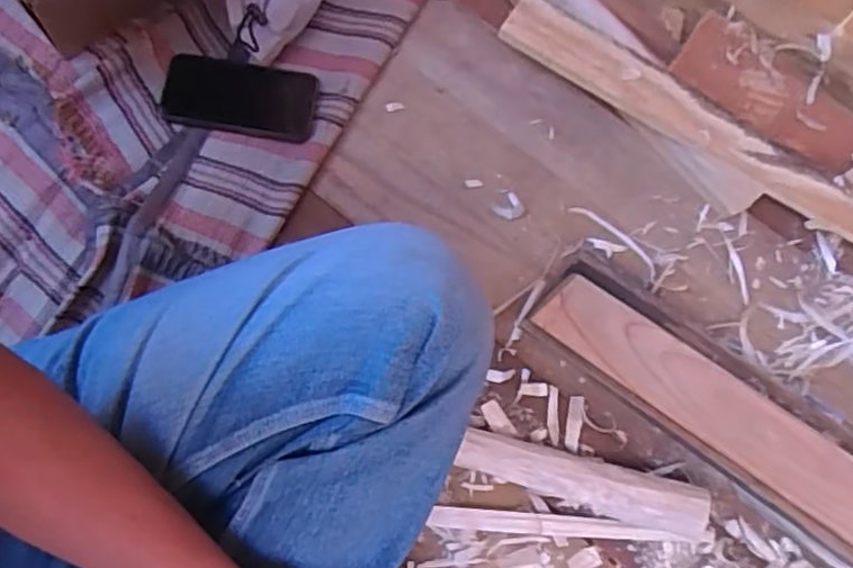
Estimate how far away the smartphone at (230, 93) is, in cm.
70.5
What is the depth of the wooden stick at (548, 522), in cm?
60.9
